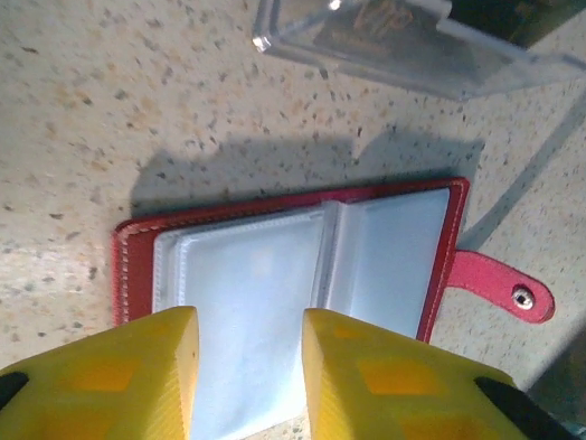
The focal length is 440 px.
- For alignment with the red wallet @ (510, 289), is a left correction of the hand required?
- no
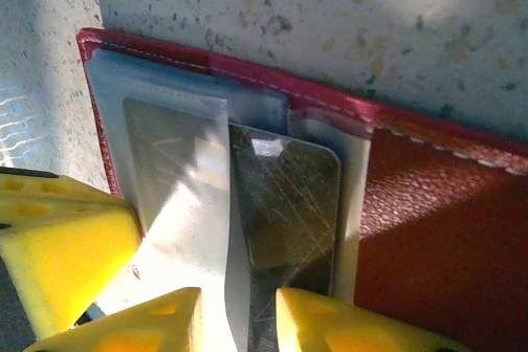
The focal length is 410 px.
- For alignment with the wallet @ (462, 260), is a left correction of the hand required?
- no
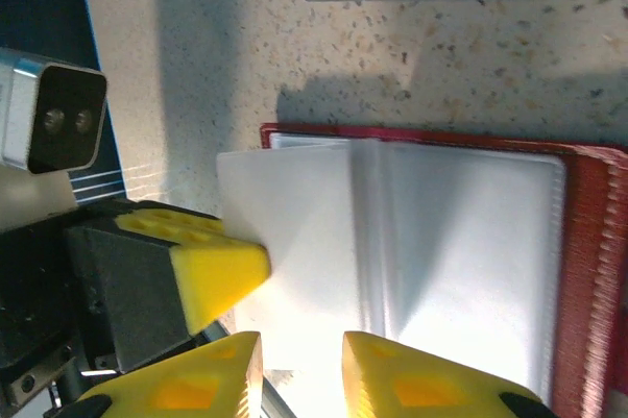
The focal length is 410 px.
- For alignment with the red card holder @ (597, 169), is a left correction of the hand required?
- no
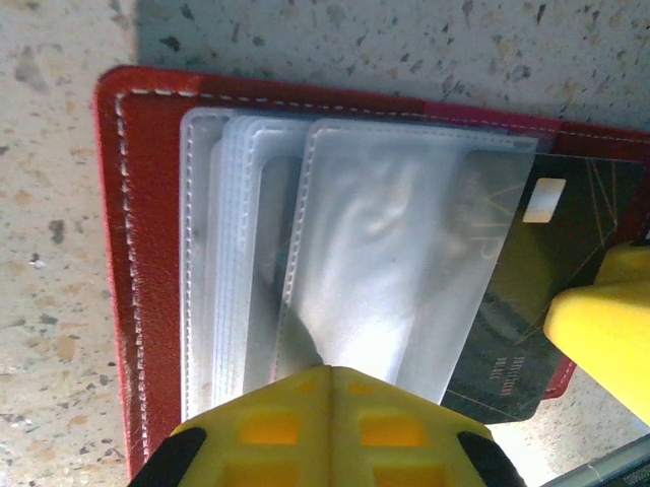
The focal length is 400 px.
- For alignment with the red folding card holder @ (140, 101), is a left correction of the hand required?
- yes
